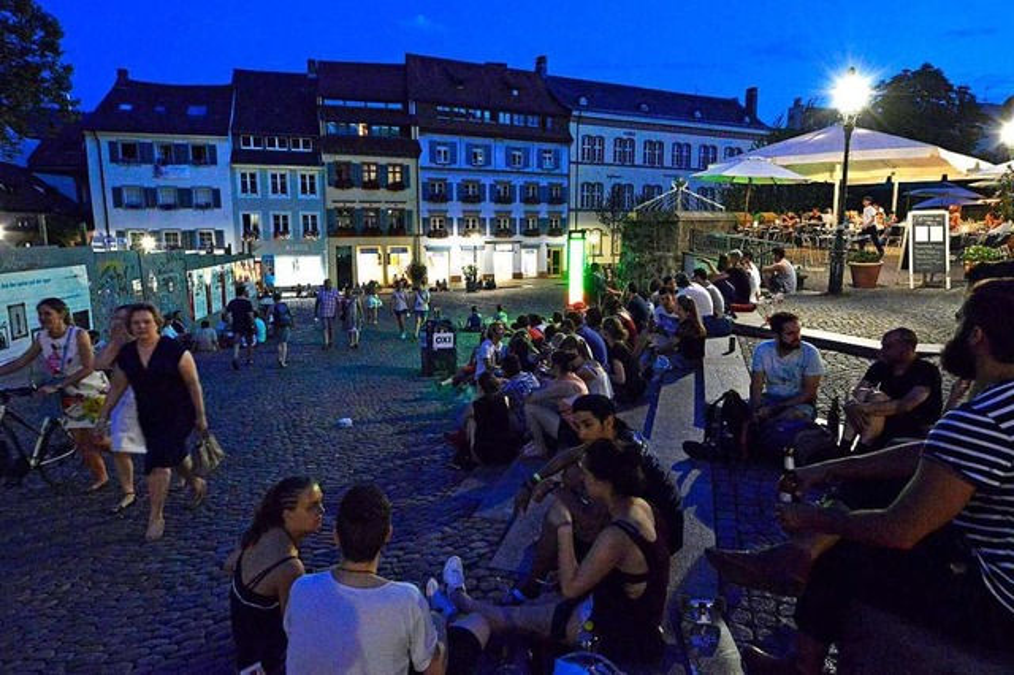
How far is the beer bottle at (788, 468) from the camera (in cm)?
353.3
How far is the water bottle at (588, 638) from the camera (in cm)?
317.0
